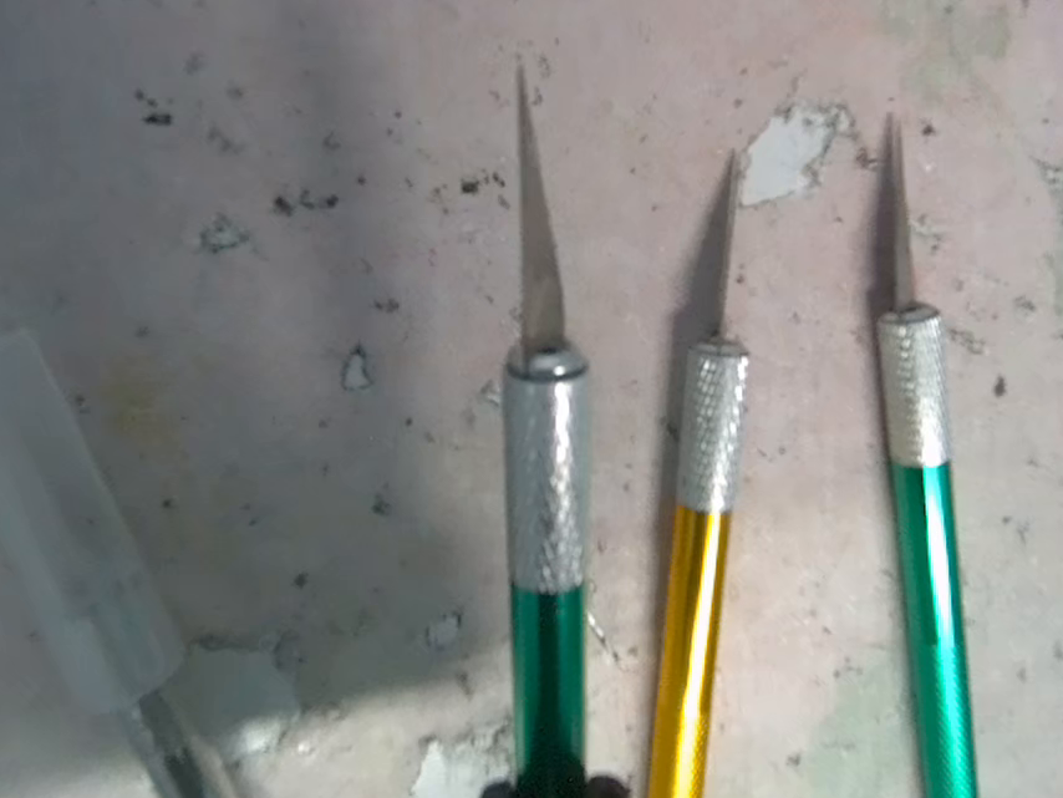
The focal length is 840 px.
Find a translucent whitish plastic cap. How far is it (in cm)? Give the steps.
Pixel: (9, 418)
Edge pixels: (5, 549), (111, 499)
Size in the image = sqrt((111 - 5)^2 + (549 - 499)^2) = 117 px
Actual size: about 1.3 cm
Depth = focal length * actual size / size in the image = 840 * 1.3 / 117 = 9.3 cm
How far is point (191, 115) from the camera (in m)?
0.092
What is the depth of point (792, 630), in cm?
12.2
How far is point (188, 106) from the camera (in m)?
0.091
